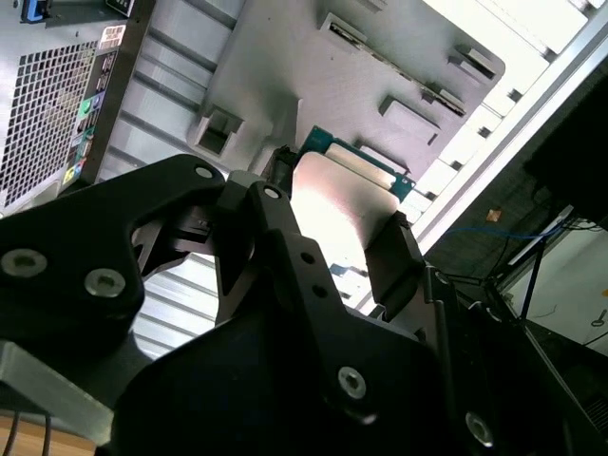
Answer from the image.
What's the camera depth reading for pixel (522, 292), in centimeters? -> 134.8 centimeters
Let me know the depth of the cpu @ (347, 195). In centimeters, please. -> 14.7 centimeters
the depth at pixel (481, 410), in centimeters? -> 7.2 centimeters
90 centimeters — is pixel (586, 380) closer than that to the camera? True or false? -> false
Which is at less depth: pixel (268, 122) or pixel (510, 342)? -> pixel (510, 342)
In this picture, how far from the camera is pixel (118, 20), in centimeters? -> 27.7 centimeters
